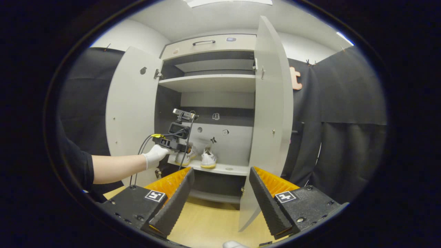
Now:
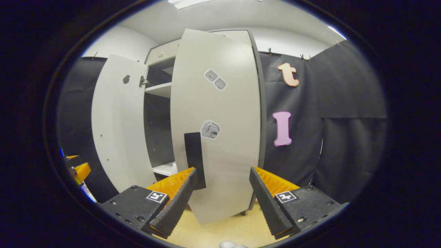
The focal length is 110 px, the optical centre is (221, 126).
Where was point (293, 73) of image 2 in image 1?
[297, 77]
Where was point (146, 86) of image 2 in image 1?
[159, 78]
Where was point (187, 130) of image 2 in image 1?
moved
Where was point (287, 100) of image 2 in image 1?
hidden
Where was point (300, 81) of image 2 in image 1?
[303, 85]
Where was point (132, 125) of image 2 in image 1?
[143, 113]
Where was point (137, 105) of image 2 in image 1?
[150, 96]
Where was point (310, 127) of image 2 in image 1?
[310, 130]
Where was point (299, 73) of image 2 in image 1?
[303, 77]
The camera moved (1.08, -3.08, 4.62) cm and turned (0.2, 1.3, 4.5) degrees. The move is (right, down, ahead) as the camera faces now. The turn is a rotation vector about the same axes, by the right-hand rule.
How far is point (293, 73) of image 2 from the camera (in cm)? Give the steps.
Same point in image 1: (297, 77)
Lens distortion: too large to triangulate
Depth by eye ≈ 77.0 cm
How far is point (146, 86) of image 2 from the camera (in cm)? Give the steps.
Same point in image 1: (159, 78)
Lens distortion: too large to triangulate
Depth by eye ≈ 40.7 cm
